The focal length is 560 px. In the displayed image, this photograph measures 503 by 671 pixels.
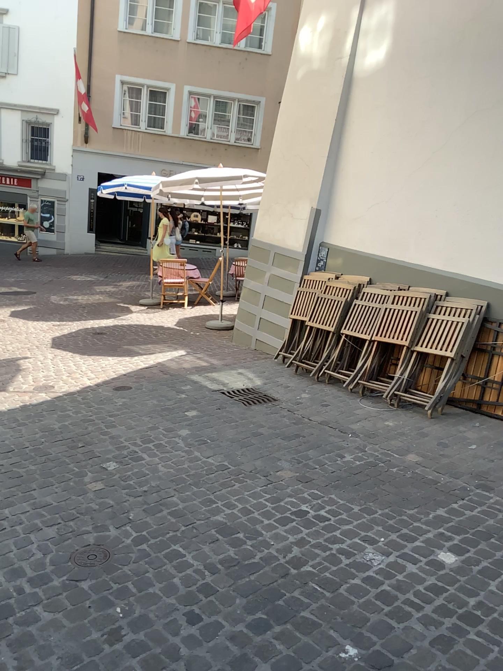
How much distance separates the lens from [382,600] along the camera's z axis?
2260 millimetres

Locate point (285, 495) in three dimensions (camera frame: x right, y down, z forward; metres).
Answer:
(0.19, 0.92, 3.18)

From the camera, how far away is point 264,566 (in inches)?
98.3

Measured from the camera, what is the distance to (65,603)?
2.26m

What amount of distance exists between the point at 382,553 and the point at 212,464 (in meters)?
1.32

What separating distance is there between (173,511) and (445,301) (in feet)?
10.3

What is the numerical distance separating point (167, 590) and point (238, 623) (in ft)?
1.19

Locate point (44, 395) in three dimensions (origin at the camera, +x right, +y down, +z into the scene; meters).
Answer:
(-1.81, 0.54, 4.85)

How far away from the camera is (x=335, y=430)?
4.26 meters

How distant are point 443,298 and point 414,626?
336 centimetres

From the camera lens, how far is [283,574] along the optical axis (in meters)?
2.44

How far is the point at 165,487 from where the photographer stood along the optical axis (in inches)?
128

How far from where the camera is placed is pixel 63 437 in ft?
12.9

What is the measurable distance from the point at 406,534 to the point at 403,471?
799 millimetres

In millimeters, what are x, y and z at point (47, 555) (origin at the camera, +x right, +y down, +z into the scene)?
(-947, 1024, 2574)

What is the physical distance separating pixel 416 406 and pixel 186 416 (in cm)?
199

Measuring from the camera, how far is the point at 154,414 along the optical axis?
448 centimetres

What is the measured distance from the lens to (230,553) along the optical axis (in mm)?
2598
